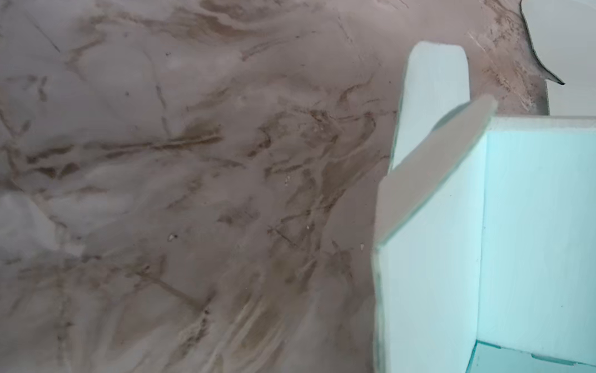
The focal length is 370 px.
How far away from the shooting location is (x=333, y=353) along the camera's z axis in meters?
0.21

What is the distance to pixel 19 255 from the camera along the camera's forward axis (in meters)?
0.18

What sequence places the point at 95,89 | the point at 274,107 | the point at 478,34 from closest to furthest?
1. the point at 95,89
2. the point at 274,107
3. the point at 478,34

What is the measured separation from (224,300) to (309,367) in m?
0.06

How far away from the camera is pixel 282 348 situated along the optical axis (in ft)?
0.66

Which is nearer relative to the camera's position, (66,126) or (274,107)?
(66,126)

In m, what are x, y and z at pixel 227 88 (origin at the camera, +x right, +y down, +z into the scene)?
(-0.036, -0.050, 0.224)

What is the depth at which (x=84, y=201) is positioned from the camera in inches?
7.58

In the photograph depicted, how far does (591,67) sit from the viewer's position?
0.36 meters

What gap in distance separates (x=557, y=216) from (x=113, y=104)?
0.22 metres

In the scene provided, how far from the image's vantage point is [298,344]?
0.20 meters

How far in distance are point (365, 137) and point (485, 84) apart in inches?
5.28

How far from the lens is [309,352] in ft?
0.68

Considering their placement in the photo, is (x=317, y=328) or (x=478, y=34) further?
(x=478, y=34)

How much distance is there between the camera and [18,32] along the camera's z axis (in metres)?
0.20

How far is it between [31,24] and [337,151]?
0.498ft

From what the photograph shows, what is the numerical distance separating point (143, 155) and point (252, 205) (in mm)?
55

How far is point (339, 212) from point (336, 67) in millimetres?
91

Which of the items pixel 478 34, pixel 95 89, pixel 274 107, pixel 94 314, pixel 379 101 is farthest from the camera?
pixel 478 34

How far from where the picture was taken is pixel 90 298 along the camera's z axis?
0.18 metres

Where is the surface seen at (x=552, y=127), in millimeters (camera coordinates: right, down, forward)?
(112, -25, 146)

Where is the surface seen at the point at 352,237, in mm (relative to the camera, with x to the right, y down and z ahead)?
(35, 30, 228)

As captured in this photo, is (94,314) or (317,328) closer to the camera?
(94,314)
